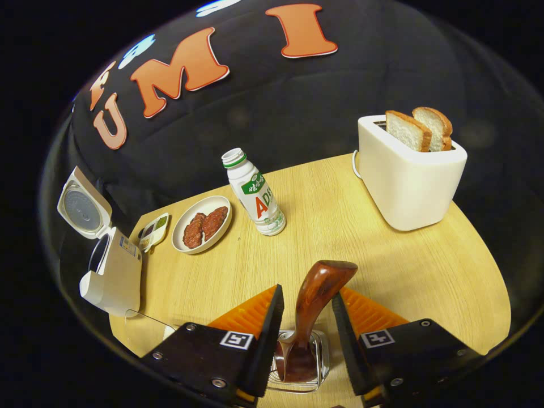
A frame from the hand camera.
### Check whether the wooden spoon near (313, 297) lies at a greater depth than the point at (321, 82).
nope

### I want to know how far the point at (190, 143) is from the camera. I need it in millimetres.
599 mm

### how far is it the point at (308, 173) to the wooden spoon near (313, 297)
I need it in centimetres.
42.7 cm

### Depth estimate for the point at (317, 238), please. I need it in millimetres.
314 mm

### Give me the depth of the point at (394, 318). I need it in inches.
2.7 in

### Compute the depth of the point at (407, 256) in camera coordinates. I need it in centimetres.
21.1 cm

